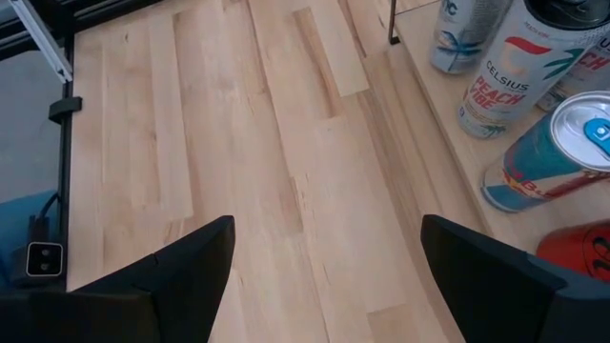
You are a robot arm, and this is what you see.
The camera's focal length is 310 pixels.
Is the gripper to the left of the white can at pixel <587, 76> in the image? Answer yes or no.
yes
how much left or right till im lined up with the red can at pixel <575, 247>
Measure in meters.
right 0.190 meters
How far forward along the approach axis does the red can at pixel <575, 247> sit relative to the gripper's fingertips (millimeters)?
around 98 millimeters
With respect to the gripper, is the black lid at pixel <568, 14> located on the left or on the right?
right
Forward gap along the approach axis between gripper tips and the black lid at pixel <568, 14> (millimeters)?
around 112 millimeters
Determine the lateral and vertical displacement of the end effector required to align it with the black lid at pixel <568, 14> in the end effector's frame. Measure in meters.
right 0.149 meters, then up 0.080 meters
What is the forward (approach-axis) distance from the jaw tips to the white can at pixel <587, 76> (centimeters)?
around 17.8 centimeters
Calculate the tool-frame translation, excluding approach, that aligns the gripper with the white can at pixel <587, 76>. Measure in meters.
right 0.231 meters, then up 0.041 meters
